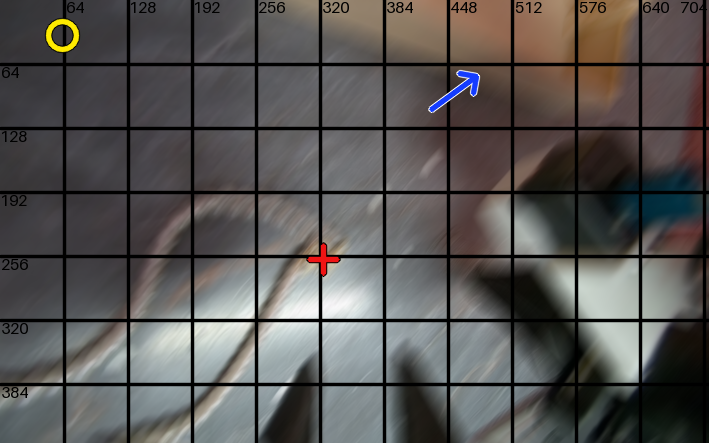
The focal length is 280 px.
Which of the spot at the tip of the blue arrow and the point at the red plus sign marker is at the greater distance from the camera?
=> Of the spot at the tip of the blue arrow and the point at the red plus sign marker, the camera is farther from the spot at the tip of the blue arrow.
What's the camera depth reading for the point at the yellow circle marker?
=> The image puts the point at the yellow circle marker at a depth of 97 mm.
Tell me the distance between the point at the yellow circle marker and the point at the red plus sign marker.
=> The vector from the point at the yellow circle marker to the point at the red plus sign marker has a length of 130 mm.
